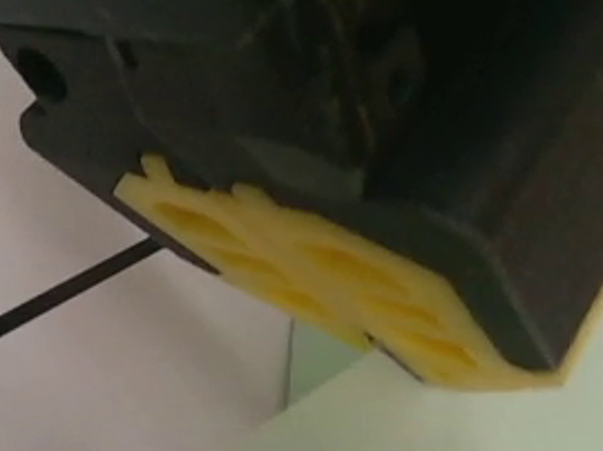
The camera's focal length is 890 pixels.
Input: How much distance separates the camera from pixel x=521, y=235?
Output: ~6.8 centimeters
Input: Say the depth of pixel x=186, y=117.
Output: ~6.7 centimeters
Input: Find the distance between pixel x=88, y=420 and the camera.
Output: ~16.3 centimeters
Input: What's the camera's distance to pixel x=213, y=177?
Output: ~7.7 centimeters
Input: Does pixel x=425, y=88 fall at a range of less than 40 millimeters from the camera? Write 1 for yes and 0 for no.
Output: 0
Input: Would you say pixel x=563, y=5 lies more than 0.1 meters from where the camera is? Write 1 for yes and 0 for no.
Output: 0
